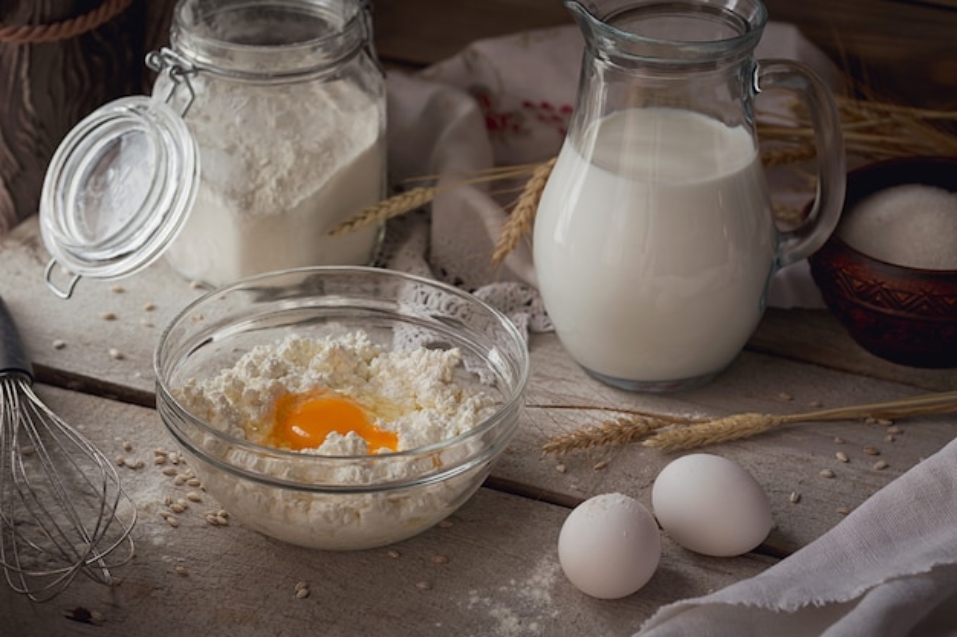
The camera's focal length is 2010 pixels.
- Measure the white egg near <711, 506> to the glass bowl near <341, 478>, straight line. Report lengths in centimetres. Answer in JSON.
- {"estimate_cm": 16}
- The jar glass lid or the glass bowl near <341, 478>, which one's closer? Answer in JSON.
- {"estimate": "glass bowl"}
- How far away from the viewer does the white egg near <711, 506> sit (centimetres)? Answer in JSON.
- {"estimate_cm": 88}
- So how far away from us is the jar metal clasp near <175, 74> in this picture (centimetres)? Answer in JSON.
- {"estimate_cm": 103}
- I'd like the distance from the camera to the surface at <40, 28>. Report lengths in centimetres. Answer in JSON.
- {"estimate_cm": 109}
